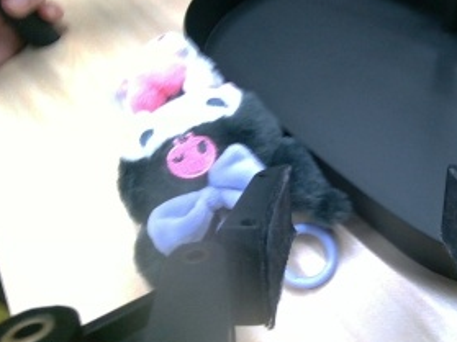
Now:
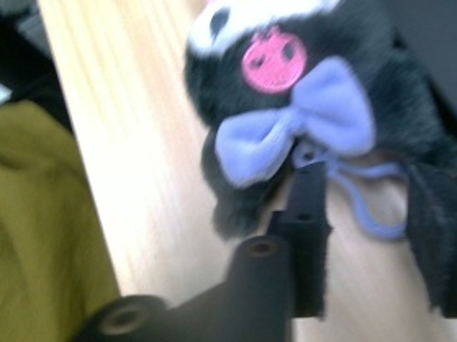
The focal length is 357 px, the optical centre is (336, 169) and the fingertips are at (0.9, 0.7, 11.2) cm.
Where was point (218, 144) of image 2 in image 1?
[149, 227]
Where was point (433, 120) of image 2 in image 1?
[320, 179]
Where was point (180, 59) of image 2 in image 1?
[115, 173]
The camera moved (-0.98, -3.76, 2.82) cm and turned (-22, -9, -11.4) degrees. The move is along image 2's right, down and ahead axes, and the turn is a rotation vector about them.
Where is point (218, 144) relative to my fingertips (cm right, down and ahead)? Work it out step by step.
In image 1: (149, 227)
Lens distortion: small
Without the rotation = (149, 227) rotated by (22, 9, 11.4) degrees = (217, 58)
Shift in y = 58 - 144 = -86 px
Pixels from centre = 58 - 169 = -111 px
Depth = (focal length × move down - pixels from centre × move ahead) / shift = (357 × (-3.76) - (-111) × 2.82) / (-86) = (-1342.32 - (-313.02)) / (-86) = -1029.3 / (-86) = 12.0 cm
Right of the camera = (x - centre x) × depth / focal length = (218 - 336) × 12.0 / 357 = -4.0 cm
Down from the camera = (y - centre y) × depth / focal length = (144 - 169) × 12.0 / 357 = -0.8 cm
From the fingertips = (right, down, depth) - fingertips = (-4.0, -0.8, 12.0) - (0.9, 0.7, 11.2) = (-4.9, -1.5, 0.8) cm
If I closed now, would that point be between the fingertips? maybe
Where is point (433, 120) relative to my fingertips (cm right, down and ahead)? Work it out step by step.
In image 1: (320, 179)
Lens distortion: small
Without the rotation = (320, 179) rotated by (22, 9, 11.4) degrees = (390, 39)
Shift in y = 39 - 120 = -81 px
Pixels from centre = 39 - 169 = -130 px
Depth = (focal length × move down - pixels from centre × move ahead) / shift = (357 × (-3.76) - (-130) × 2.82) / (-81) = (-1342.32 - (-366.6)) / (-81) = -975.72 / (-81) = 12.0 cm
Right of the camera = (x - centre x) × depth / focal length = (433 - 336) × 12.0 / 357 = 3.3 cm
Down from the camera = (y - centre y) × depth / focal length = (120 - 169) × 12.0 / 357 = -1.6 cm
From the fingertips = (right, down, depth) - fingertips = (3.3, -1.6, 12.0) - (0.9, 0.7, 11.2) = (2.4, -2.3, 0.8) cm
If I closed now, would that point be between the fingertips? no
